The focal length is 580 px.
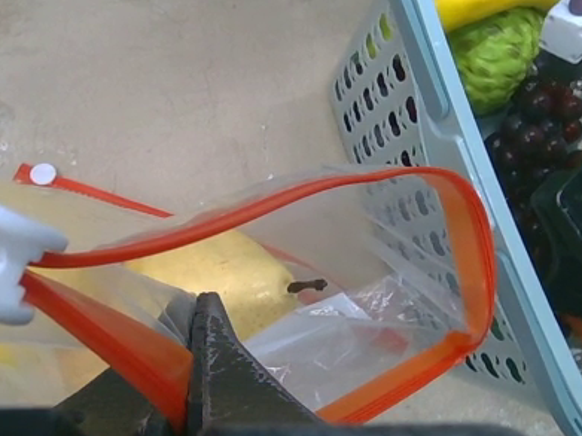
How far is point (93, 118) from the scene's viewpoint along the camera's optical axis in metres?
0.37

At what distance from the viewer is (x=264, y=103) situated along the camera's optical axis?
399mm

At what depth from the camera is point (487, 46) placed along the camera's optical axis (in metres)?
0.35

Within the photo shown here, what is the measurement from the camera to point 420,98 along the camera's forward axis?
10.03 inches

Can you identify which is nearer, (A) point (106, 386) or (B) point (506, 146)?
(A) point (106, 386)

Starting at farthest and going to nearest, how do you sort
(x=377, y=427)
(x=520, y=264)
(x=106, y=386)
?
1. (x=520, y=264)
2. (x=106, y=386)
3. (x=377, y=427)

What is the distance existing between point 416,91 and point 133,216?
0.19m

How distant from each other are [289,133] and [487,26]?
138mm

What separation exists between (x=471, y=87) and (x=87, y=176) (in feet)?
0.81

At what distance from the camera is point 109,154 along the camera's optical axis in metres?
0.37

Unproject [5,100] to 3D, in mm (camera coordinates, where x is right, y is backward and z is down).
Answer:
(-185, -356, -76)

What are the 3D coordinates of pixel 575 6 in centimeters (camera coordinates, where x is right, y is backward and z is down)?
(11.5, -24.6, -8.6)

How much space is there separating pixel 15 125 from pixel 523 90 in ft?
1.06

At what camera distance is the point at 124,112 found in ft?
1.23

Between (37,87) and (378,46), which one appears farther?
(37,87)

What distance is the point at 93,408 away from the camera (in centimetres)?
7.4

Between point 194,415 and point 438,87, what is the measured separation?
198 mm

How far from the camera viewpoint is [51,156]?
1.172 ft

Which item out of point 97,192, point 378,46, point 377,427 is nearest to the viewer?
point 377,427

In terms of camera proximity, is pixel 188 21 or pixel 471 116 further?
pixel 188 21

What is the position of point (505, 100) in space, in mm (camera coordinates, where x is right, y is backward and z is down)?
(135, -380, -75)

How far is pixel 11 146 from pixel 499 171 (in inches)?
12.34

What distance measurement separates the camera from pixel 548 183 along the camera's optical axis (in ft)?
0.92
